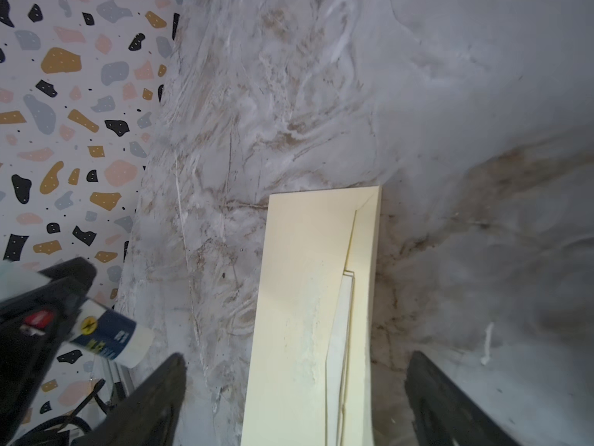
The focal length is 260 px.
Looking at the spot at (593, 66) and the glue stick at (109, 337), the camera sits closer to the spot at (593, 66).
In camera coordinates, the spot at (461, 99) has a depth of 141 mm.
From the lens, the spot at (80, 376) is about 621 mm away.
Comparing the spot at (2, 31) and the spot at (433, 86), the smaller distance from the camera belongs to the spot at (433, 86).
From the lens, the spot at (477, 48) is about 138 mm away.
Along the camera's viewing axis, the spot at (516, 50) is 126 mm out.
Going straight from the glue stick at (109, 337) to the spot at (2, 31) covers 587 mm.
